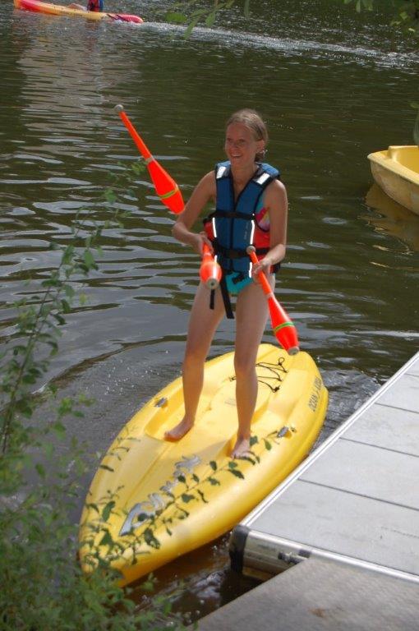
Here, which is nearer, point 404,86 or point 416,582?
point 416,582

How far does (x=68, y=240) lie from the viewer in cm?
797

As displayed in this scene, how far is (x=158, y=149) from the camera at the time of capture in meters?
11.6

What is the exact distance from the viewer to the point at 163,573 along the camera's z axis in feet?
13.3

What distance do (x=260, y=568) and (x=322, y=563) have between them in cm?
28

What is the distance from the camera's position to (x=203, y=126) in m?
13.2

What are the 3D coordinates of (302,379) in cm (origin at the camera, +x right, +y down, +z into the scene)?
(50, 34, 539)

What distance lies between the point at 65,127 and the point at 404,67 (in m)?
10.9

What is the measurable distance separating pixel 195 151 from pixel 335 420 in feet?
21.8

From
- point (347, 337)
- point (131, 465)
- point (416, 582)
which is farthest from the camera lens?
point (347, 337)

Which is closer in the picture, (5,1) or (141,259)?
(141,259)

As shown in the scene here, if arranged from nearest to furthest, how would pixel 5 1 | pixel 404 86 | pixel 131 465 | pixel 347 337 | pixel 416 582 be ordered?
pixel 416 582
pixel 131 465
pixel 347 337
pixel 404 86
pixel 5 1

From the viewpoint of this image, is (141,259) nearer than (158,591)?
No

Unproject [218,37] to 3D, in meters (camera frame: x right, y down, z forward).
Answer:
(0.20, -6.29, 22.97)

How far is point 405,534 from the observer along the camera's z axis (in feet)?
12.9

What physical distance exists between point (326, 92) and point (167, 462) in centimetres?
1370

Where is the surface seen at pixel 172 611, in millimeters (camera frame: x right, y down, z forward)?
(-141, 1115, 3824)

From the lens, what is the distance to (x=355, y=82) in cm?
1856

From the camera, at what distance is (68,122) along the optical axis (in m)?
12.6

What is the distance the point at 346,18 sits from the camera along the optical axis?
28.2m

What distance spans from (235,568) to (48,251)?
167 inches

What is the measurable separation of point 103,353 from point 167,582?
7.35 ft

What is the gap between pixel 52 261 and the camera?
7.44 m
